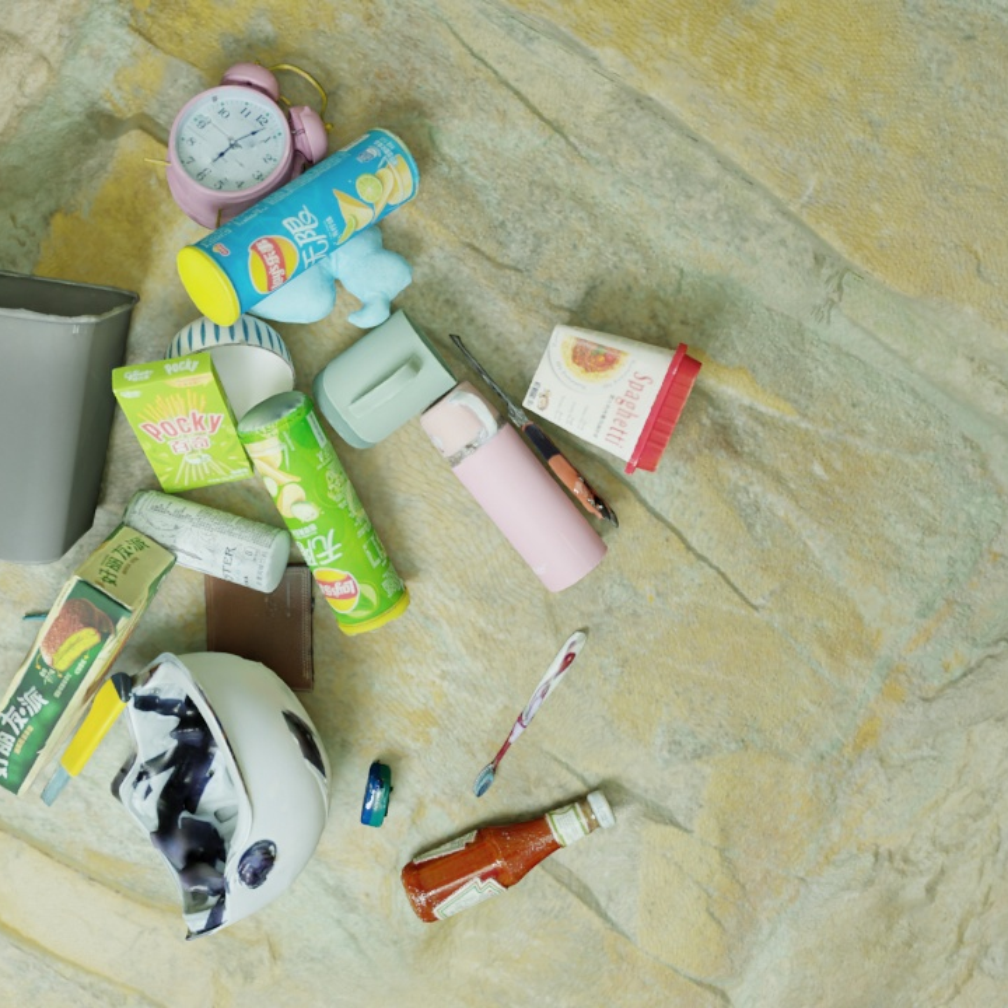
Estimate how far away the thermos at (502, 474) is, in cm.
112.4
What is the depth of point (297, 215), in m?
1.022
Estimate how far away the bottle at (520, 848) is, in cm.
119.8
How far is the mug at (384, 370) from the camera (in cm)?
110.3
